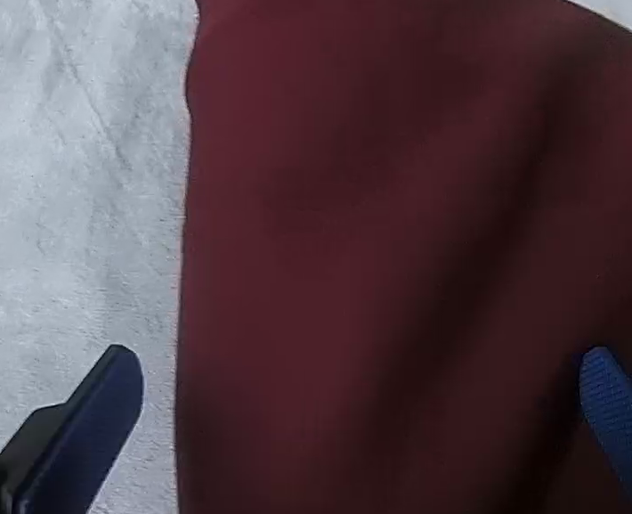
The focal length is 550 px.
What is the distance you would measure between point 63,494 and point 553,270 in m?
0.122

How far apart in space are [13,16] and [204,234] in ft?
0.404

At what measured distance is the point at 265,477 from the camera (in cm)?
12.6

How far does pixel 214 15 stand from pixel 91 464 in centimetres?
13.8

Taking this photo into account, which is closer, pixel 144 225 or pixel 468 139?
pixel 468 139

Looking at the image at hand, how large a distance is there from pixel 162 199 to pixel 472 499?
0.414 feet

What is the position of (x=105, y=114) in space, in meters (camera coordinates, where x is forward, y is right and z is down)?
(0.174, -0.073, -0.047)

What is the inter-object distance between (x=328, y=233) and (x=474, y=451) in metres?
0.063

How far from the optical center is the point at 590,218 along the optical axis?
13.5 cm

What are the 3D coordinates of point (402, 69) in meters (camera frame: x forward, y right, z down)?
(0.139, 0.023, -0.049)

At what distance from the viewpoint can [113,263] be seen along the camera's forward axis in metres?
0.163

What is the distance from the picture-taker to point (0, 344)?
0.484 ft

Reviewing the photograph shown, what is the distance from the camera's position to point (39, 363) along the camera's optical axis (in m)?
0.149

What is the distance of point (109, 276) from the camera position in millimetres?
161

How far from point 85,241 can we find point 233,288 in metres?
0.055

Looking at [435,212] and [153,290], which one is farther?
[153,290]

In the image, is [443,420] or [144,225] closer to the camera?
[443,420]

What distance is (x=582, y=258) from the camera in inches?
5.24

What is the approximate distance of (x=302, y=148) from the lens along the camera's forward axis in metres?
0.140

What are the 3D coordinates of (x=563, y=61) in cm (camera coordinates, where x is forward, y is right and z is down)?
(14.3, 7.3, -5.7)

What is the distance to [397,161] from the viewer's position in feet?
0.442
